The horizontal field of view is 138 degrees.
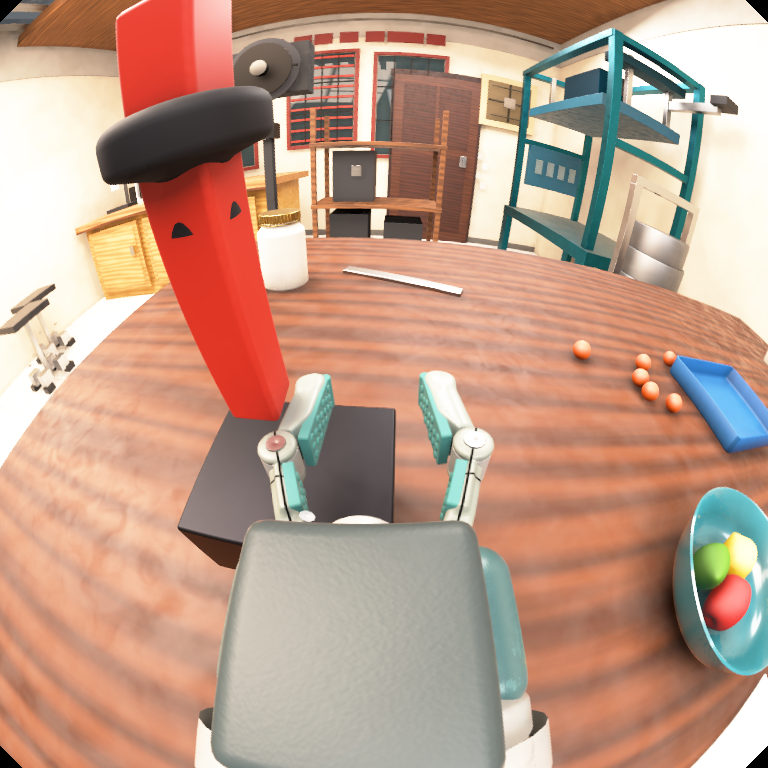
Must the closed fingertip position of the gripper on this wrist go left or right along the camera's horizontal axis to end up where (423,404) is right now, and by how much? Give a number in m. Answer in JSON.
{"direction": "right", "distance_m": 0.018}

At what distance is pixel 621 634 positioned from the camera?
5.00 inches

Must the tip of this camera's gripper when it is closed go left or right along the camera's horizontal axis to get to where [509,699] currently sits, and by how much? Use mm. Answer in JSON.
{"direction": "right", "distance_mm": 24}

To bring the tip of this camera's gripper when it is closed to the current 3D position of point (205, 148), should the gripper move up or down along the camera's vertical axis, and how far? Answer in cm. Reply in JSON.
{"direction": "up", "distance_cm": 4.5}

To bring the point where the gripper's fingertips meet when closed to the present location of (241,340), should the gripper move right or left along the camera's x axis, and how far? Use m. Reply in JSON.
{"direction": "left", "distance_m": 0.033}

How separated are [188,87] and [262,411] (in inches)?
3.52

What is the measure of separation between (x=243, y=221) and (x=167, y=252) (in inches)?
0.74

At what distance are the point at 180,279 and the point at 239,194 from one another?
2.3cm

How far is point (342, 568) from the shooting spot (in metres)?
0.03

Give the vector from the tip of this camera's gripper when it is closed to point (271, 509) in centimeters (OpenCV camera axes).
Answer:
(-4.7, 4.9, 0.8)

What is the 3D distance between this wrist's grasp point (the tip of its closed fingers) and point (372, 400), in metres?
0.18

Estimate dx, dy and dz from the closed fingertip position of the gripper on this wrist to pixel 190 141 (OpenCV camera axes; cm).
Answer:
(-2.7, -4.5, -8.7)

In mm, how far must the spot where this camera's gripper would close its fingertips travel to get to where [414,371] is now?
225

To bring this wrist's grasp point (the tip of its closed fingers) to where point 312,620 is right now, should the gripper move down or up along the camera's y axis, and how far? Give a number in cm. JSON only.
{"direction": "down", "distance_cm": 1.9}

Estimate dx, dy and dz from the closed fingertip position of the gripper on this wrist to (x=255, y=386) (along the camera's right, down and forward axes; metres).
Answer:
(-0.034, -0.006, -0.033)

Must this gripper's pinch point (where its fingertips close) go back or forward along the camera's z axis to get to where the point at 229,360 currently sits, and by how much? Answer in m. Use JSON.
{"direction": "back", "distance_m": 0.041}

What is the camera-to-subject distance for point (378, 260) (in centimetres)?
62.3

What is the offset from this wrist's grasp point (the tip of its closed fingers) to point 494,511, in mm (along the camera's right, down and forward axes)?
(86, 89, 96)

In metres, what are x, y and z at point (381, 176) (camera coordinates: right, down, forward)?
(-0.030, -2.530, 3.308)

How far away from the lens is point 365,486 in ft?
0.46
